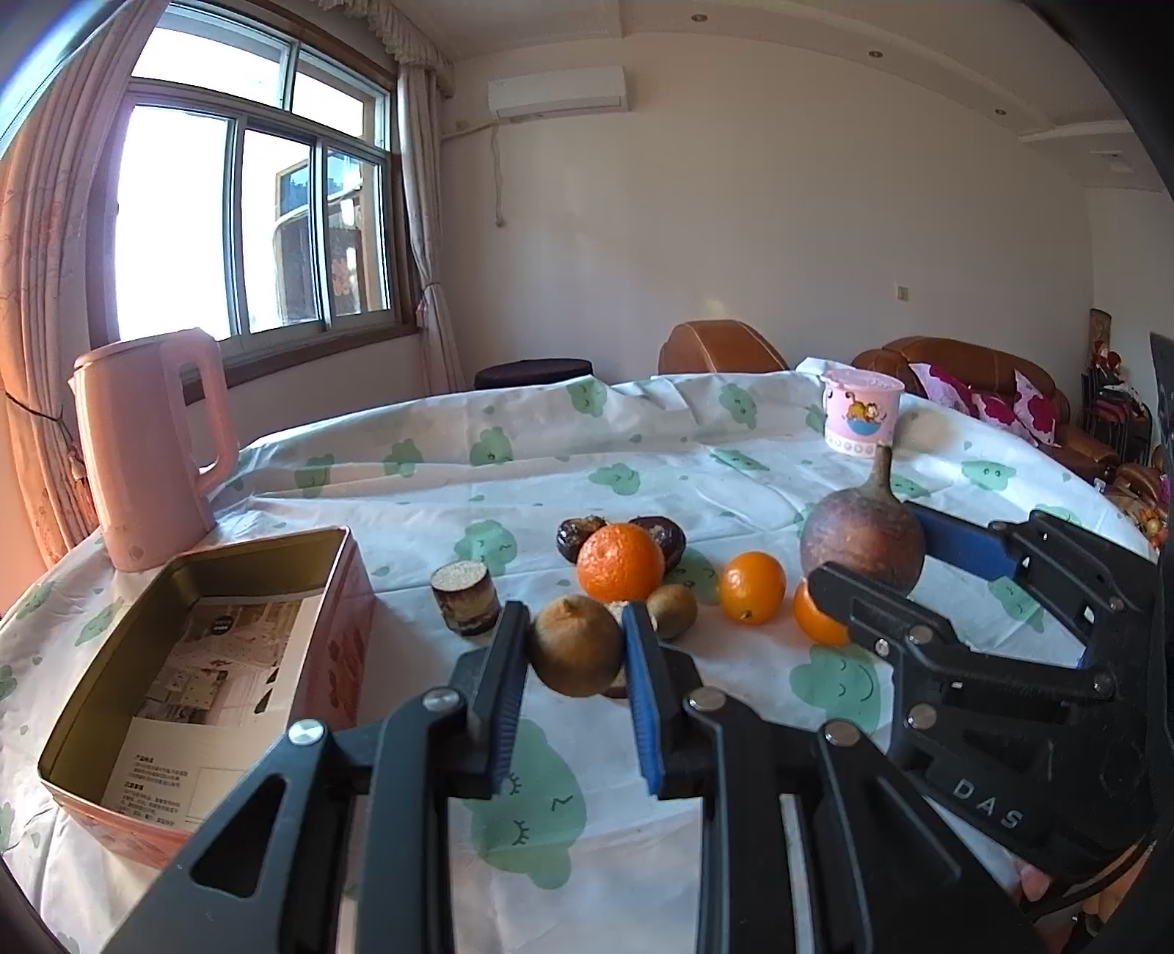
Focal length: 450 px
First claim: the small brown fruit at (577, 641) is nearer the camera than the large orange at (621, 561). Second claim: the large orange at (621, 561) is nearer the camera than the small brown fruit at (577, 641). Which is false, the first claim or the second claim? The second claim
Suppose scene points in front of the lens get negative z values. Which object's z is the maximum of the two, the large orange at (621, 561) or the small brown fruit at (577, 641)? The small brown fruit
